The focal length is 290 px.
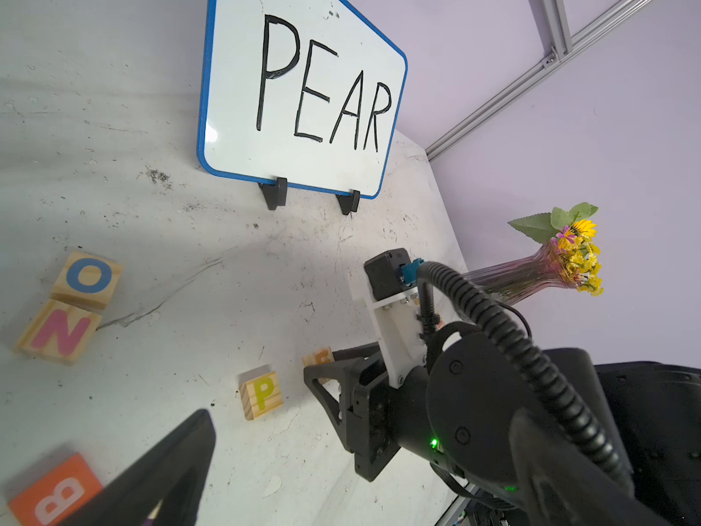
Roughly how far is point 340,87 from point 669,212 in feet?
2.404

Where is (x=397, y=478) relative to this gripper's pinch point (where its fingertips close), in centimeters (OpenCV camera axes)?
(5.1, 19.1, 25.5)

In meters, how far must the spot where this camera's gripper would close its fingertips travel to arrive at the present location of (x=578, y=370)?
0.092

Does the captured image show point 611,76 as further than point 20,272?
Yes

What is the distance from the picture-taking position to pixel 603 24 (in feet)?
2.117

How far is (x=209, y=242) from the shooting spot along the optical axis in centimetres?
29.9

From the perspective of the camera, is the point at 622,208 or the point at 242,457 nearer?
the point at 242,457

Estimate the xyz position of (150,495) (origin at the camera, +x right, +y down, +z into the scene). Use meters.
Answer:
(-0.044, 0.049, 0.069)

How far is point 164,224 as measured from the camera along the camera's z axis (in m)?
0.276

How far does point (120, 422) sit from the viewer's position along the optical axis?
0.681ft

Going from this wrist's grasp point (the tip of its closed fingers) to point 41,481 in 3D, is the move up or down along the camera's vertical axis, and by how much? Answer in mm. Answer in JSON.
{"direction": "down", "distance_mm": 60}

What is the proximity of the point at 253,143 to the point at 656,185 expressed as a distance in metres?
0.820

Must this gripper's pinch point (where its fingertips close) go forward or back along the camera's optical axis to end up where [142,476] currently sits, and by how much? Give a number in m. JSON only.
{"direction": "back", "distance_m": 0.027}

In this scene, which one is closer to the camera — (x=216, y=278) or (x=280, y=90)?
(x=216, y=278)

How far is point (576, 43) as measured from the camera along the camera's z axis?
67.7 cm

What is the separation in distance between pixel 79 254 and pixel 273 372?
0.167 metres

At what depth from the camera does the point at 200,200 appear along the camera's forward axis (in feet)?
1.017

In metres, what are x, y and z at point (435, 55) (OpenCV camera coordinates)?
(0.190, -0.430, 0.638)

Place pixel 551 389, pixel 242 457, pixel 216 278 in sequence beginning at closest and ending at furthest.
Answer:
pixel 551 389, pixel 242 457, pixel 216 278

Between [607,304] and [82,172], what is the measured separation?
923 mm

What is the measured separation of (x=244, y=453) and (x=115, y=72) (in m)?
0.353

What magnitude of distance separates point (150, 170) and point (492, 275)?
58.5cm

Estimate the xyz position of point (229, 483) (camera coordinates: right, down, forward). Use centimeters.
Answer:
(-9.3, 16.0, 23.6)

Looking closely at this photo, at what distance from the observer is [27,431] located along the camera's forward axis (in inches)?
7.08

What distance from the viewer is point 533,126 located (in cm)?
74.5

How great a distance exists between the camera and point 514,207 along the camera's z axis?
774mm

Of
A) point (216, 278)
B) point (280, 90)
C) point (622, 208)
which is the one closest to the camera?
point (216, 278)
